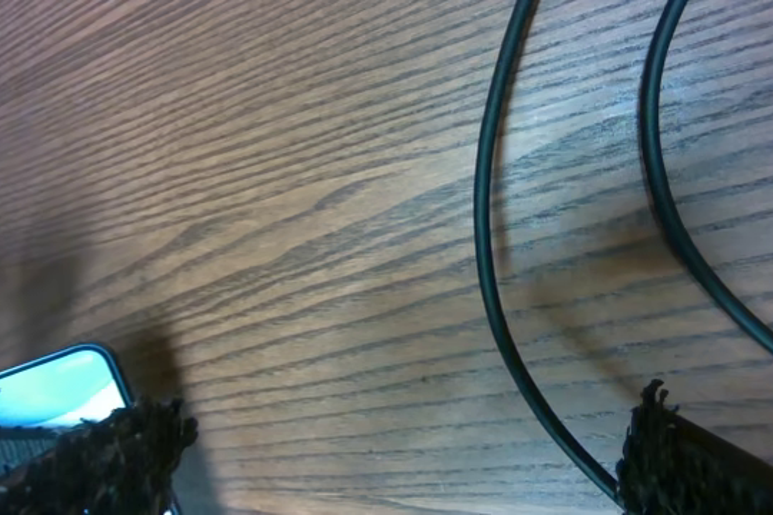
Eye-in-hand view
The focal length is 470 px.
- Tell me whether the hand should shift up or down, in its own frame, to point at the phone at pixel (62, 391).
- Down.
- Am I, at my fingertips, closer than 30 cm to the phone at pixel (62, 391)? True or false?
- True.
